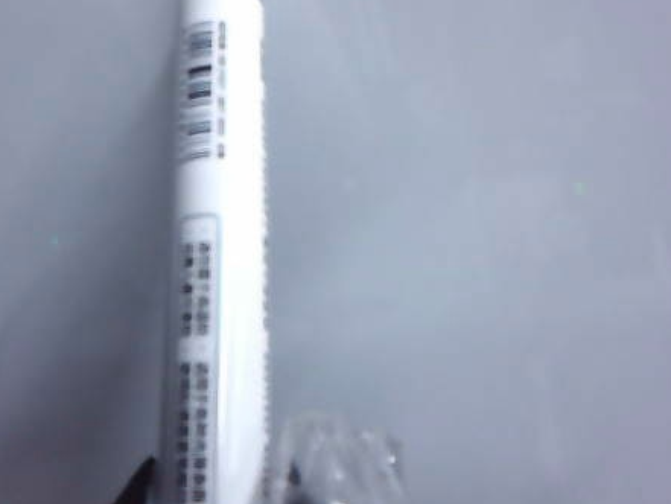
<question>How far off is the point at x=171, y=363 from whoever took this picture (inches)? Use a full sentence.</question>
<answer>Measured from the camera, the point at x=171, y=363 is 5.3in away.</answer>
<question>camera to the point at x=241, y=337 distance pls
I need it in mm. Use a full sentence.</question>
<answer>The camera sees the point at x=241, y=337 at a depth of 137mm.</answer>
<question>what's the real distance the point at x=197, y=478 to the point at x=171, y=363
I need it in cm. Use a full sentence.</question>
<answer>Going straight from the point at x=197, y=478 to the point at x=171, y=363 covers 4.8cm.</answer>
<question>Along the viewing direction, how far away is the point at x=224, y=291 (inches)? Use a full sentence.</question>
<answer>From where the picture was taken, the point at x=224, y=291 is about 5.5in away.</answer>
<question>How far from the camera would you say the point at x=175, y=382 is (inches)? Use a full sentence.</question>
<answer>The depth of the point at x=175, y=382 is 5.2in.</answer>
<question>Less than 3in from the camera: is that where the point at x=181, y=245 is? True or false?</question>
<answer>False</answer>
